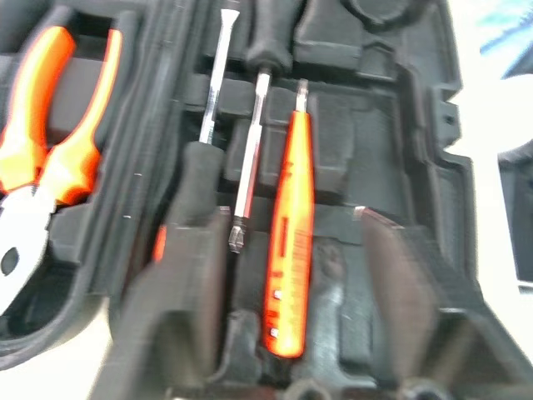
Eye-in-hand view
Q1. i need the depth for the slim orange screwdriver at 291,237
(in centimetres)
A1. 13.2 centimetres

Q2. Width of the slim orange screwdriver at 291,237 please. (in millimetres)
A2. 17 millimetres

